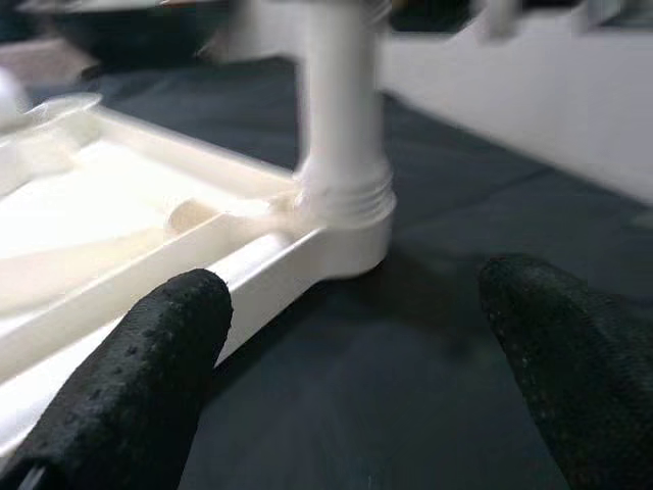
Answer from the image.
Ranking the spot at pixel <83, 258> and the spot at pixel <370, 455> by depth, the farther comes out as the spot at pixel <83, 258>.
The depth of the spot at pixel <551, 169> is 14.9 inches.
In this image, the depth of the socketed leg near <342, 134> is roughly 8.5 inches.
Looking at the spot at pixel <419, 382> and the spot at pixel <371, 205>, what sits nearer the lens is the spot at pixel <419, 382>.
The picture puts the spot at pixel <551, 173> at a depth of 14.7 inches.
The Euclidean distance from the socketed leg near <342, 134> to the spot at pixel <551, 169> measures 10.2 inches.
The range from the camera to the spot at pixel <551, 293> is 3.1 inches.
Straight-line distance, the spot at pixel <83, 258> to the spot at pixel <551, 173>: 14.8 inches.
